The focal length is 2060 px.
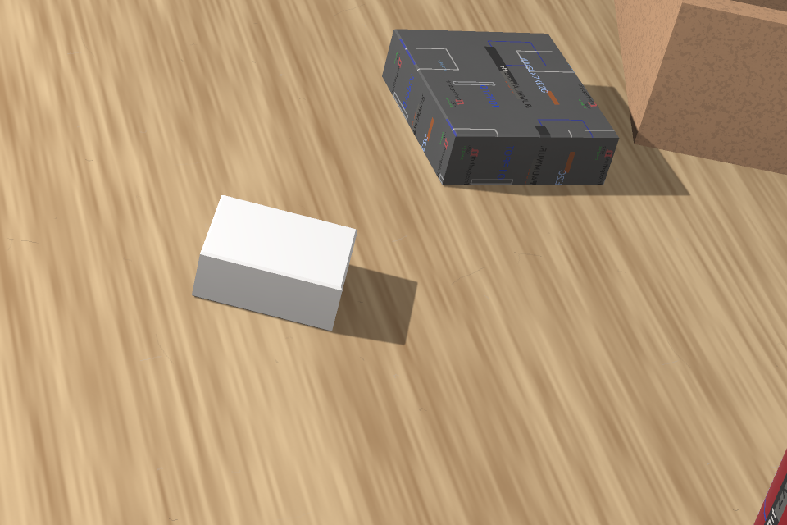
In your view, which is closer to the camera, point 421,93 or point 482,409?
point 482,409

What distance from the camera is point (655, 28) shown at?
94.7 centimetres

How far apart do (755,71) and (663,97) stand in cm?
4.2

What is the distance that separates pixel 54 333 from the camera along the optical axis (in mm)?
745

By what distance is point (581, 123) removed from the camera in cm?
89.6

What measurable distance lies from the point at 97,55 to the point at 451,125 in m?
0.162

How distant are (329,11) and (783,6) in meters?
0.261

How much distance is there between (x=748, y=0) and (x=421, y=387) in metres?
0.410

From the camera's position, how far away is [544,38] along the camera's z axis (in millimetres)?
951

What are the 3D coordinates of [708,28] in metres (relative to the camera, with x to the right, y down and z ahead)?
(0.139, -0.104, 0.910)

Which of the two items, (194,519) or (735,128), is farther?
(735,128)

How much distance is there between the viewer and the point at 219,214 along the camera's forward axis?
79.0cm

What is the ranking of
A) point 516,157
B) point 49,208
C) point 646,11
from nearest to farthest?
point 49,208 < point 516,157 < point 646,11

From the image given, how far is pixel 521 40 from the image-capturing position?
94.5cm

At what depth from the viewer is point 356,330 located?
0.785 meters

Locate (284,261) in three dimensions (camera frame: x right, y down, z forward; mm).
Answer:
(-41, 0, 775)

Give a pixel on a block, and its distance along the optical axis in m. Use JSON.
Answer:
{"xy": [275, 262], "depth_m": 0.772}

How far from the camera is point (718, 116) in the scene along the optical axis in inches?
36.83
